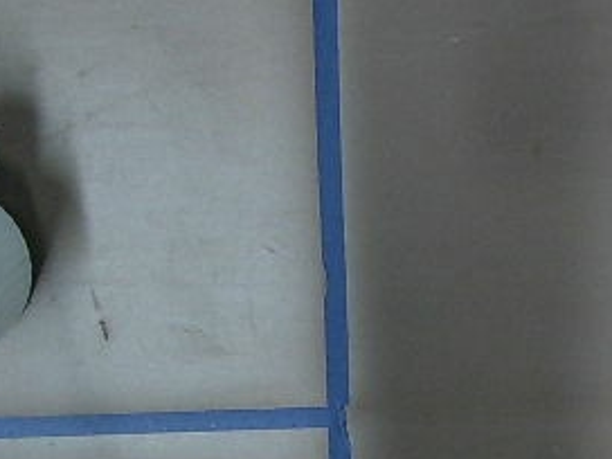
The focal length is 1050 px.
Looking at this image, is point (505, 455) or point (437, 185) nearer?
point (437, 185)

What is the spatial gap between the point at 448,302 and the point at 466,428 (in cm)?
6.0

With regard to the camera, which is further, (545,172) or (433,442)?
(433,442)

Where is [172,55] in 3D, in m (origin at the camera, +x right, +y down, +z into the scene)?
(-0.054, -0.071, 0.435)

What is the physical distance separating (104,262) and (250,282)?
0.208 feet

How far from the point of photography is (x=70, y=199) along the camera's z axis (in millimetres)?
453

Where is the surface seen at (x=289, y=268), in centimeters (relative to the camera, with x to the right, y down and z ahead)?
(-0.7, 1.7, 45.5)

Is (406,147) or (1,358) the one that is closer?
(406,147)

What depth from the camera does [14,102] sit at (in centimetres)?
44.4

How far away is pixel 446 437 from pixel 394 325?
0.192 ft

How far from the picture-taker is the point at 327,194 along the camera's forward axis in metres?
0.45

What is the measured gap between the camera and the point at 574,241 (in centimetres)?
44.6

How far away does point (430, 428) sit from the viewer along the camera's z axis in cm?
47.0

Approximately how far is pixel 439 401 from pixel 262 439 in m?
0.08

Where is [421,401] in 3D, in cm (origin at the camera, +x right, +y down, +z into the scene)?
(5.2, 7.7, 46.7)

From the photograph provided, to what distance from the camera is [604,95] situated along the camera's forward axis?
1.411 ft

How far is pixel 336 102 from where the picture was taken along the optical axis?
43.6cm

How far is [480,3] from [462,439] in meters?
0.19

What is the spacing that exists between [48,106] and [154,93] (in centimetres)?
4.4

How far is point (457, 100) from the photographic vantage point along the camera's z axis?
433 mm

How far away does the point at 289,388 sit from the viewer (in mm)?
468
